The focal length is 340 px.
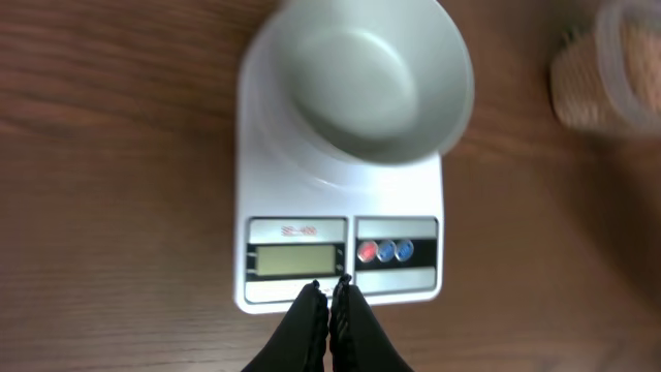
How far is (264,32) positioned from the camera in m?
0.221

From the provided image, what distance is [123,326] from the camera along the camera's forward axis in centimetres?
20.1

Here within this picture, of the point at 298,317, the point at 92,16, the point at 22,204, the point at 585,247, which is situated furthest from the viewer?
the point at 585,247

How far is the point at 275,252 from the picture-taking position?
0.712ft

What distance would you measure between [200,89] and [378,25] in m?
0.131

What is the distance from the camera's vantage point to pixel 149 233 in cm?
21.2

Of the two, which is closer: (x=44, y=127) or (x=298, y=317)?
(x=298, y=317)

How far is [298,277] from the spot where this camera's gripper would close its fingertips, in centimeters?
13.1

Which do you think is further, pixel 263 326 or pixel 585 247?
pixel 585 247

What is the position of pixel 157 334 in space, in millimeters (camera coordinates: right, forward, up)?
(-109, 206, -92)

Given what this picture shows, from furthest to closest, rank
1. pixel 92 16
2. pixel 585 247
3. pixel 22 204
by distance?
pixel 585 247, pixel 92 16, pixel 22 204

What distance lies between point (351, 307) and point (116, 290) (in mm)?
188

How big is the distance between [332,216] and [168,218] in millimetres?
107

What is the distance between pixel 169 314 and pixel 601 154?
437mm

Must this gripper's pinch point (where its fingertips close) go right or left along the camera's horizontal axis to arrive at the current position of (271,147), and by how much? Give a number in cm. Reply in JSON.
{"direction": "left", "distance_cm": 4.0}

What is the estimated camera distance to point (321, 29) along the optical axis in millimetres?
217

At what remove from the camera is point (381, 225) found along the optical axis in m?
0.242

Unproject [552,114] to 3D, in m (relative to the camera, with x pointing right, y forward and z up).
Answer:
(0.226, 0.344, 0.074)

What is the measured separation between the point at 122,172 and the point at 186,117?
0.054 meters

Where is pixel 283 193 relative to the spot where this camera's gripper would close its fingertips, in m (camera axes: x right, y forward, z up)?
(-0.032, 0.125, 0.029)

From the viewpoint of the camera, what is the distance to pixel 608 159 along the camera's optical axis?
36.2 centimetres

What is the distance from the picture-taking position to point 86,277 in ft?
0.651

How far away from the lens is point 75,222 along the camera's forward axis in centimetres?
20.1

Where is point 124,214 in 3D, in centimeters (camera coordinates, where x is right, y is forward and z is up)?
(-13.1, 21.0, -1.8)

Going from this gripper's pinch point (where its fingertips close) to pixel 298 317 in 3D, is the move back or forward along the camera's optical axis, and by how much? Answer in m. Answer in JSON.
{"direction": "back", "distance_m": 0.023}

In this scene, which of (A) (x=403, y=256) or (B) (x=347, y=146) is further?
(A) (x=403, y=256)

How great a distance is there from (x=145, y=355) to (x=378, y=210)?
0.175m
